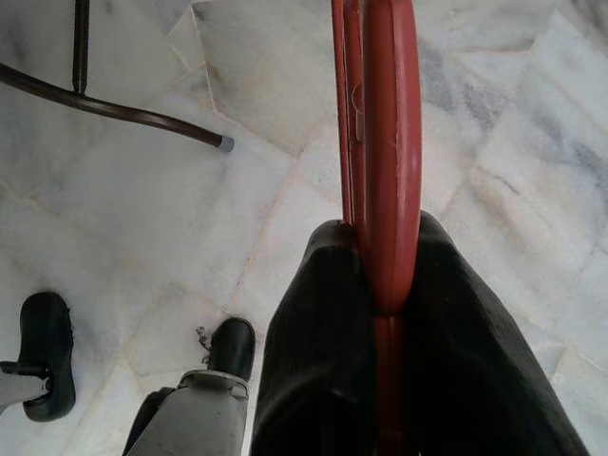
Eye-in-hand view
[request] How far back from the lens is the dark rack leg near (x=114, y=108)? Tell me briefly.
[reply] It's 52.6cm away.
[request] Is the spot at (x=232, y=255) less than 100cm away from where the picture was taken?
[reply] yep
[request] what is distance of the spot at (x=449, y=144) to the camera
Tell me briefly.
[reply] It's 71.1cm away.
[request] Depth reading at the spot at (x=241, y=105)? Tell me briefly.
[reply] Its depth is about 66.8cm.
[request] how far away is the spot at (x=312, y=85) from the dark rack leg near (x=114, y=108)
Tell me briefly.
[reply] Roughly 33.0cm.
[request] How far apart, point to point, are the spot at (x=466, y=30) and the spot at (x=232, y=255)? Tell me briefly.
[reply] Straight line: 61.5cm.
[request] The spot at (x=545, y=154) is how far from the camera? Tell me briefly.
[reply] Somewhere near 73.5cm.
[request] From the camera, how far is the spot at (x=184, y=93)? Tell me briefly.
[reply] Its depth is about 65.8cm.
